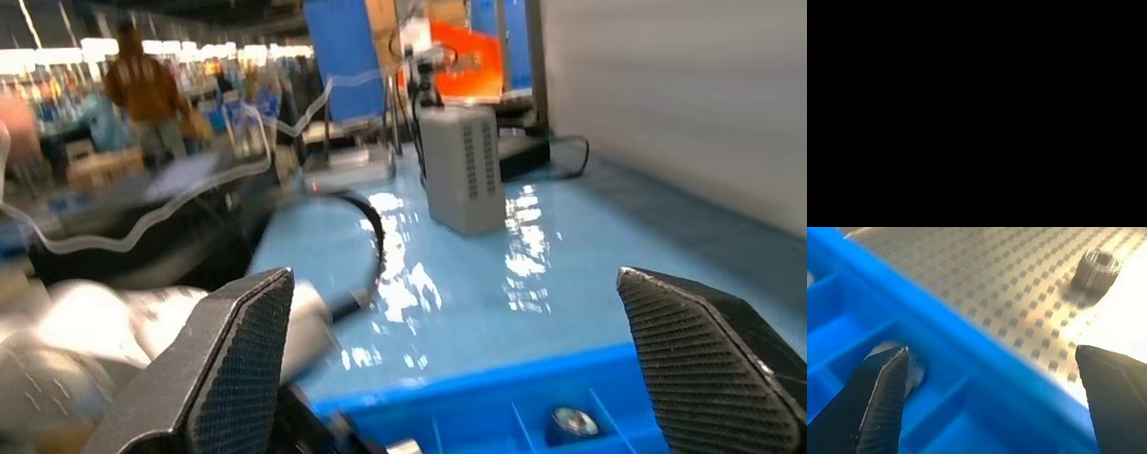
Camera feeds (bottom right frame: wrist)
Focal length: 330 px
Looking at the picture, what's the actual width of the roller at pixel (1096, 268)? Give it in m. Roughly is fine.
0.03 meters
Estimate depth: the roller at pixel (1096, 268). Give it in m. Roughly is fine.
0.27 meters
